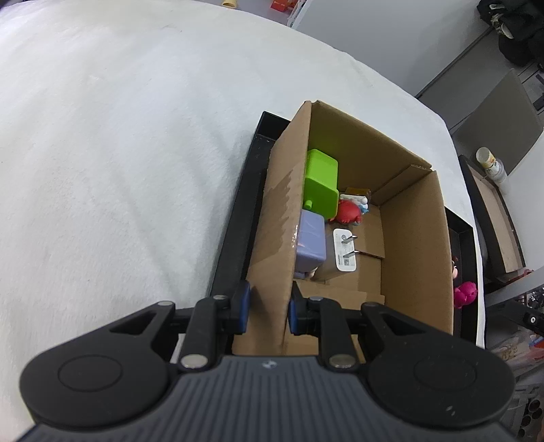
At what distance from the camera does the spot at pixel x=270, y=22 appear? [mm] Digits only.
419
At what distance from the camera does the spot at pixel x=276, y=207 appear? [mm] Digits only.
170
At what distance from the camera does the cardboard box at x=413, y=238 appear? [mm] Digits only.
227
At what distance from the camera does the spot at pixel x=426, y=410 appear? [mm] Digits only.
37
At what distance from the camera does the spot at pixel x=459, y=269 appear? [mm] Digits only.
345
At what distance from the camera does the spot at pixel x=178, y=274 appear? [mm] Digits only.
196
